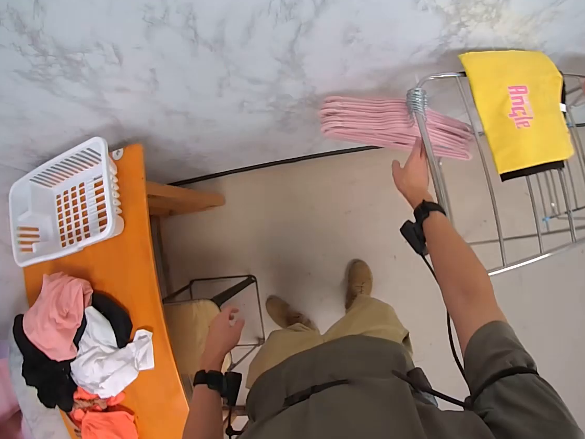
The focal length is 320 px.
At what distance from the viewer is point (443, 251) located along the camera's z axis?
1.442ft

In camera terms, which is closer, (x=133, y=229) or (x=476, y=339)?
(x=476, y=339)

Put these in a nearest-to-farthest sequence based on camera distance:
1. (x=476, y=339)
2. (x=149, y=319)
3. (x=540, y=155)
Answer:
(x=476, y=339)
(x=540, y=155)
(x=149, y=319)

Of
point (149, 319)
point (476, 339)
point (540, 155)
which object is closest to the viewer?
point (476, 339)

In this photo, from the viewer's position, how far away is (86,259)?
0.75 meters

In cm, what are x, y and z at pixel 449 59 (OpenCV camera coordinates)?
(40.0, -41.2, 68.1)

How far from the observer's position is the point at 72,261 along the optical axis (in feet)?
2.46

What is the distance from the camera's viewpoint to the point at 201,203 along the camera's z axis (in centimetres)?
137.2

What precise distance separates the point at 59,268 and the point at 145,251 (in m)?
0.34

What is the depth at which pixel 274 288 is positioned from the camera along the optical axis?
1.44 meters

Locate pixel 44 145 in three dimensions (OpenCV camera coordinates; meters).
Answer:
(-0.752, -0.210, 0.732)

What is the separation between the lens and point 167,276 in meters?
1.33

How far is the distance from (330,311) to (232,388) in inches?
37.29

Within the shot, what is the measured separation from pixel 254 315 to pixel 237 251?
0.975ft

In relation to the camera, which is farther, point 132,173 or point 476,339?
point 132,173

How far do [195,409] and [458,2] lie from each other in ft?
2.91

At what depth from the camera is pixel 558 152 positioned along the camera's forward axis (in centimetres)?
54.1

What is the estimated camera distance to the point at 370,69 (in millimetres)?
731

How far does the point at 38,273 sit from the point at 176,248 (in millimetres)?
709

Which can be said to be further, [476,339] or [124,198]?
[124,198]

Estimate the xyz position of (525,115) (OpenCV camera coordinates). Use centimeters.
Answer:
(51.6, -23.0, 54.8)

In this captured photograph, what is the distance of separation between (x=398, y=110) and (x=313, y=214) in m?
0.78

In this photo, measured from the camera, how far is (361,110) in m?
0.74
